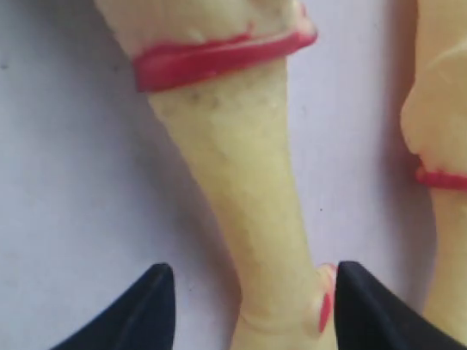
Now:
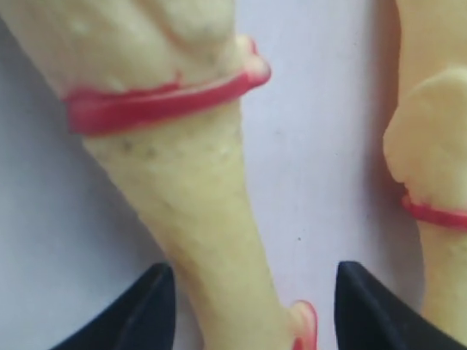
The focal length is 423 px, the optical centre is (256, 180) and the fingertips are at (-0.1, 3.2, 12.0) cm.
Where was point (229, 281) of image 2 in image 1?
[270, 231]
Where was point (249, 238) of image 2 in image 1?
[289, 192]
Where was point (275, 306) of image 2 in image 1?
[308, 261]
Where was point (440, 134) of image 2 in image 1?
[456, 102]
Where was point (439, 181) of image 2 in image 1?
[453, 147]
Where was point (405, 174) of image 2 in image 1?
[421, 144]
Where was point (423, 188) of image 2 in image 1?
[437, 156]
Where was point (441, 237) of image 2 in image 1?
[454, 201]
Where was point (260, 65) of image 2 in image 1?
[309, 26]
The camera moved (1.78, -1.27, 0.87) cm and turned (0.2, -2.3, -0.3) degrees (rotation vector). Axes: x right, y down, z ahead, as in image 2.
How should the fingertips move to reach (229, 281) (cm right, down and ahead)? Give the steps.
Same point in image 1: (270, 231)
Lens distortion: small
With the camera's turn undone = (270, 231) rotated by (-0.2, 2.3, 0.3) degrees = (287, 233)
Parallax in x = 287 - 229 = 58 px
Pixels from centre = 287 - 256 = 31 px
Depth = (focal length × move right - pixels from centre × move ahead) / parallax = (423 × 1.78 - 31 × 0.87) / 58 = (752.94 - 26.97) / 58 = 725.97 / 58 = 12.5 cm
Right of the camera = (x - centre x) × depth / focal length = (229 - 256) × 12.5 / 423 = -0.8 cm
Down from the camera = (y - centre y) × depth / focal length = (281 - 180) × 12.5 / 423 = 3.0 cm
Offset = (right, down, depth) - fingertips = (-0.8, 3.0, 12.5) - (-0.1, 3.2, 12.0) = (-0.7, -0.2, 0.5) cm
Between the fingers? maybe
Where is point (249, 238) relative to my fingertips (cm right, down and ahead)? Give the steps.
Same point in image 1: (289, 192)
Lens distortion: small
With the camera's turn undone = (289, 192) rotated by (-0.2, 2.3, 0.3) degrees = (306, 194)
Parallax in x = 306 - 249 = 57 px
Pixels from centre = 306 - 256 = 50 px
Depth = (focal length × move right - pixels from centre × move ahead) / parallax = (423 × 1.78 - 50 × 0.87) / 57 = (752.94 - 43.5) / 57 = 709.44 / 57 = 12.4 cm
Right of the camera = (x - centre x) × depth / focal length = (249 - 256) × 12.4 / 423 = -0.2 cm
Down from the camera = (y - centre y) × depth / focal length = (238 - 180) × 12.4 / 423 = 1.7 cm
Offset = (right, down, depth) - fingertips = (-0.2, 1.7, 12.4) - (-0.1, 3.2, 12.0) = (-0.1, -1.5, 0.4) cm
Between the fingers? maybe
